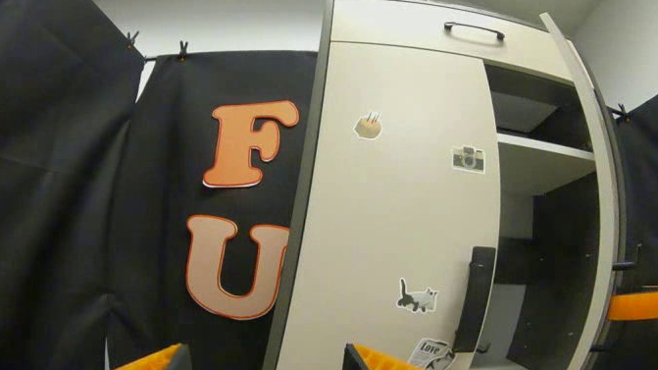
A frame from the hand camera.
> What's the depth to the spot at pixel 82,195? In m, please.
roughly 0.672 m
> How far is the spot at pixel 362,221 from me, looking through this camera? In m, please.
roughly 0.380 m
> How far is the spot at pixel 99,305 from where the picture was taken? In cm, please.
roughly 64.8 cm
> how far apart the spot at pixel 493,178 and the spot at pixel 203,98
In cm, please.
roughly 91.9 cm
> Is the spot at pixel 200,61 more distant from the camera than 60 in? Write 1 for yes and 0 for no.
0
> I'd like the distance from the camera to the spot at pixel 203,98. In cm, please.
roughly 96.2 cm
